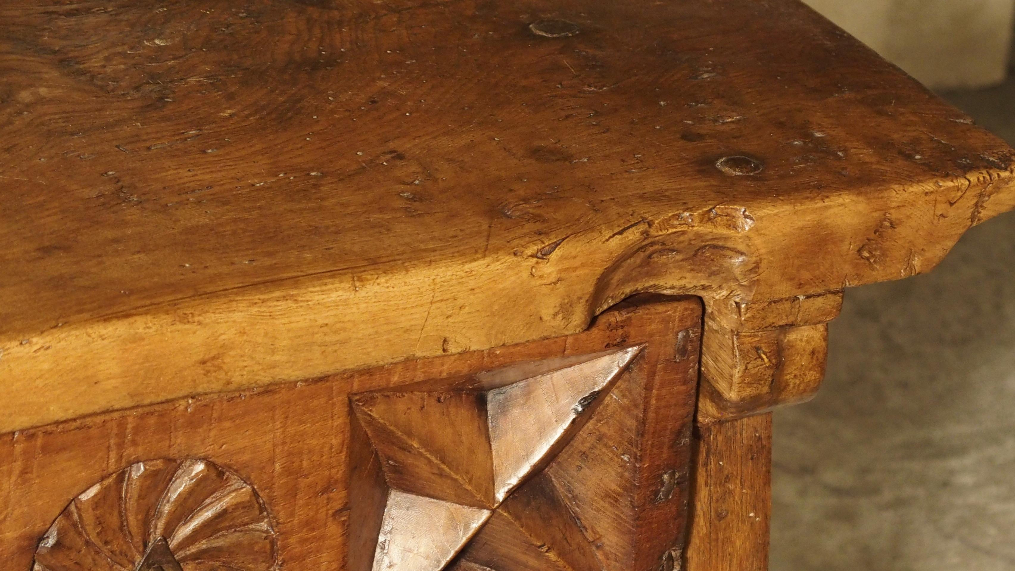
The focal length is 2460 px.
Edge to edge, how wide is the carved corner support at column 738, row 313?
0.070 m wide.
